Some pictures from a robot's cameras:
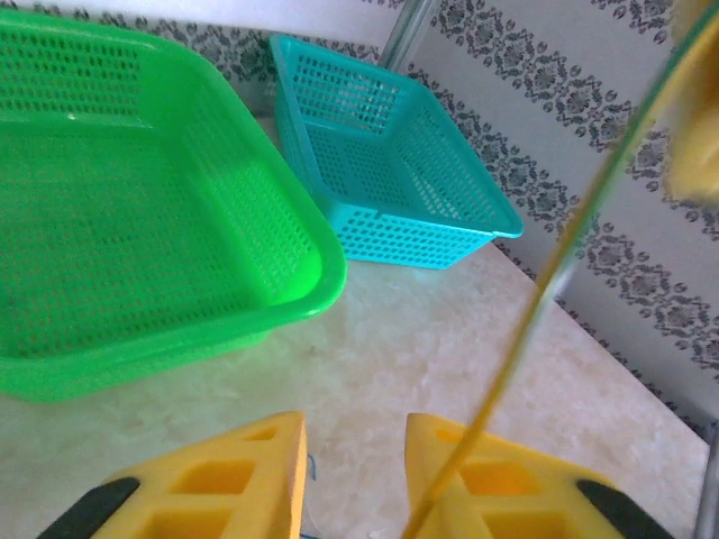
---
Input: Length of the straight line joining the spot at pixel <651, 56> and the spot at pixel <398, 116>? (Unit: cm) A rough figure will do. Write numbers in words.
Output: thirty-four centimetres
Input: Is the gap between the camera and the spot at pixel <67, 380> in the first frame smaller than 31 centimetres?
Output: yes
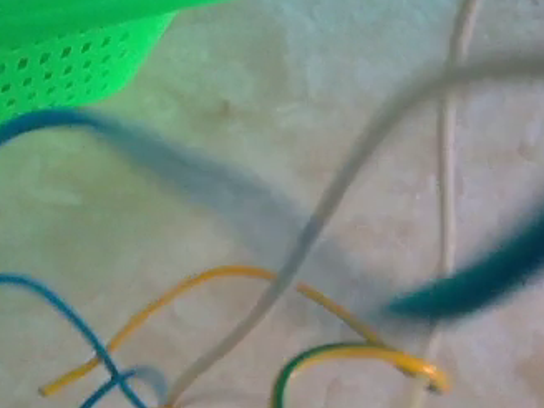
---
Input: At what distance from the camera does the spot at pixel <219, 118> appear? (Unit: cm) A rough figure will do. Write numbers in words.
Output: twenty-eight centimetres
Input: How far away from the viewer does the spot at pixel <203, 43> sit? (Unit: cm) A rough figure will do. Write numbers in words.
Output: thirty centimetres
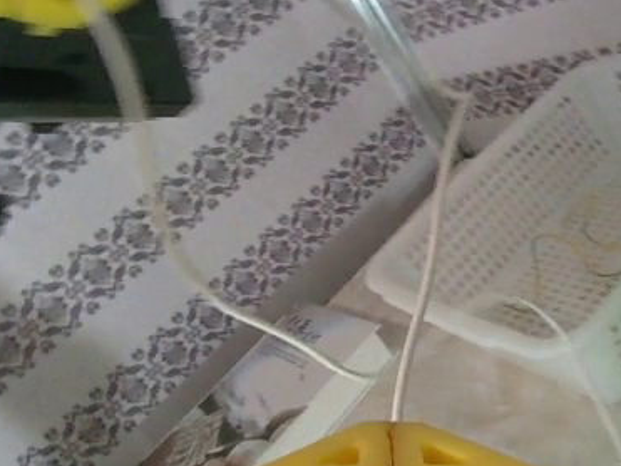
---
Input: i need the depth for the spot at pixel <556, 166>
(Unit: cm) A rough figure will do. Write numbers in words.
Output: sixty-five centimetres
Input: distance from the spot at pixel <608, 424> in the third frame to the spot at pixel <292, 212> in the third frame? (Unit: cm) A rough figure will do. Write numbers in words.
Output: fifty-two centimetres
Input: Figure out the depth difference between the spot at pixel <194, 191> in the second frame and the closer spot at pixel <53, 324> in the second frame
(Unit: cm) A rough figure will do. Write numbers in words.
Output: five centimetres
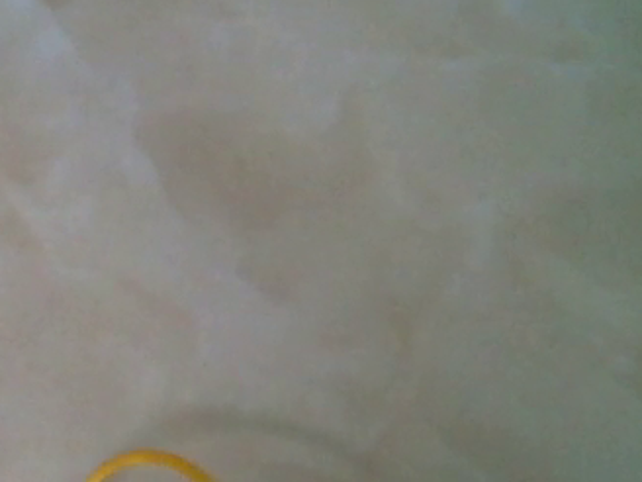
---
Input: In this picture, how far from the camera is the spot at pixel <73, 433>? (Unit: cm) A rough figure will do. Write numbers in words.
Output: ten centimetres
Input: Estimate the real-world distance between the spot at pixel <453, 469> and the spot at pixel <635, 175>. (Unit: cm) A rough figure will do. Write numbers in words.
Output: five centimetres
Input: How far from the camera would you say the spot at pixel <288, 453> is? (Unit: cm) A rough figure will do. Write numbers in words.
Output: ten centimetres
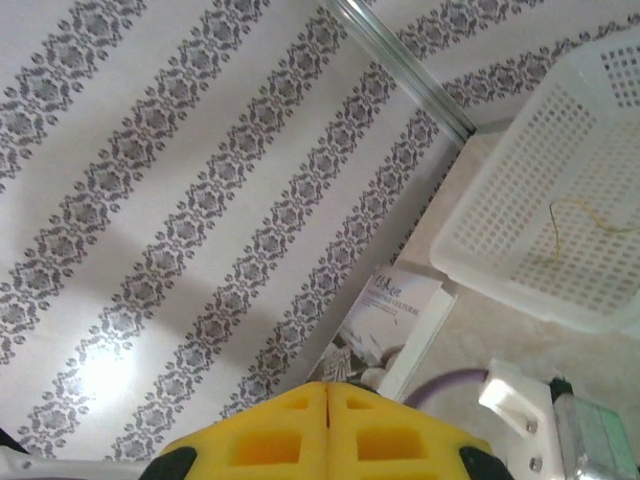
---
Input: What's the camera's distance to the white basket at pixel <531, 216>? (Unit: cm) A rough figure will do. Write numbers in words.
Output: fifty-five centimetres
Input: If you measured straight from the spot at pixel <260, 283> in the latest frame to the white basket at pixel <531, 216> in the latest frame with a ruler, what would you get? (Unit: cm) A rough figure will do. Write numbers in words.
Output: forty-five centimetres
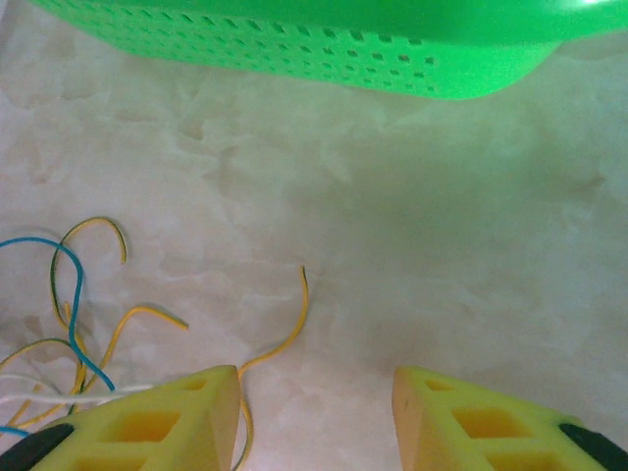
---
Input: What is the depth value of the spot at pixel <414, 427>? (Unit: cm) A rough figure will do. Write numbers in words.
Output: eight centimetres
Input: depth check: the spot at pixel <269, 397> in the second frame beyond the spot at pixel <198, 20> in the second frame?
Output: no
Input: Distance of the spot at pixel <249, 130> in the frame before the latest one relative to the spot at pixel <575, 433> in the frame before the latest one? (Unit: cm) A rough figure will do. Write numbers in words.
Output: sixty-four centimetres
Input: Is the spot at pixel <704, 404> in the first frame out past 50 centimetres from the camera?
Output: yes
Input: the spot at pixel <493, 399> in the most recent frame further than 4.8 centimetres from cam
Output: yes
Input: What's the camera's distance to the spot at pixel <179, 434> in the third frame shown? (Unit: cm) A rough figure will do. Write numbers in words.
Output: seventy centimetres
